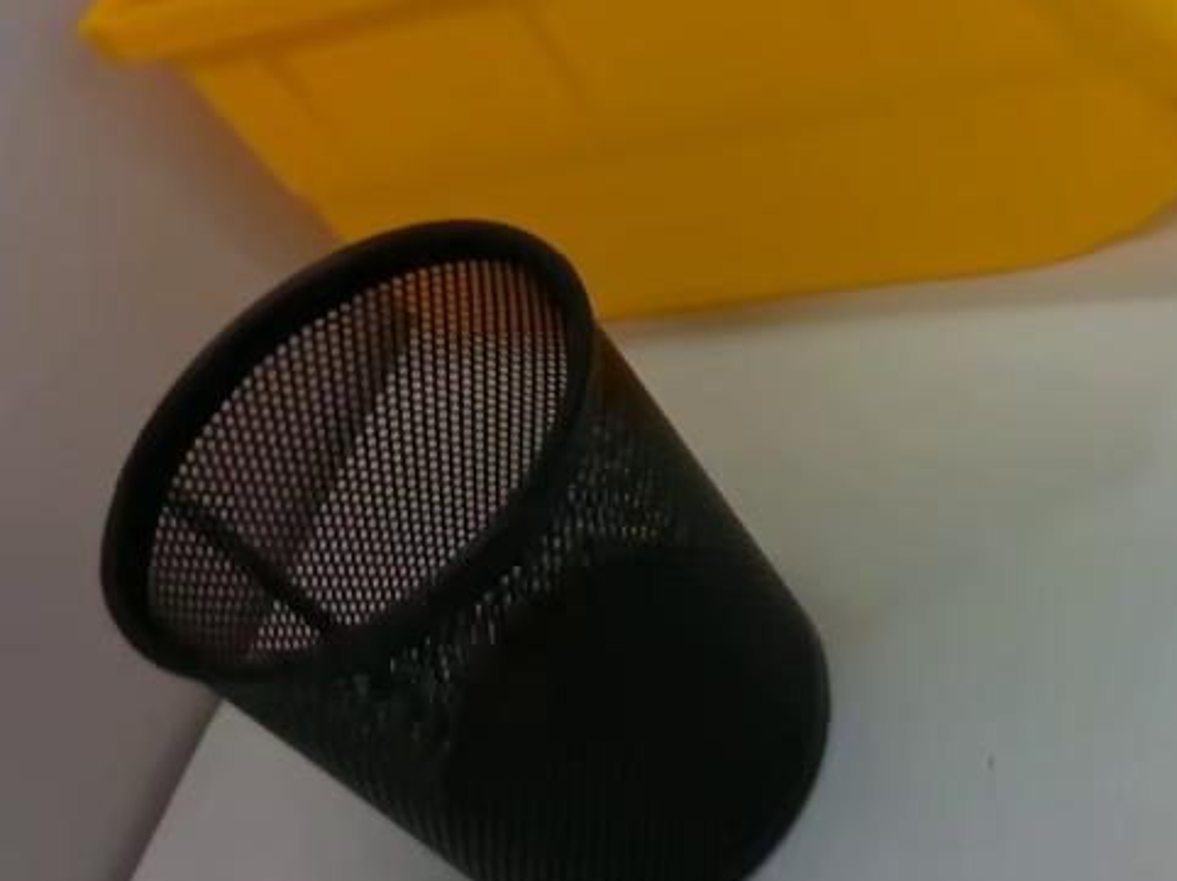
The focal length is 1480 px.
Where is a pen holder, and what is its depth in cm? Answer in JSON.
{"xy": [465, 591], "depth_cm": 19.8}
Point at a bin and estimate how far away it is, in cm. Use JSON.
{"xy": [736, 52], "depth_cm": 28.7}
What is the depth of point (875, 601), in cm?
29.4
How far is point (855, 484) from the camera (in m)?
0.314
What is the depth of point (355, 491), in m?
0.271
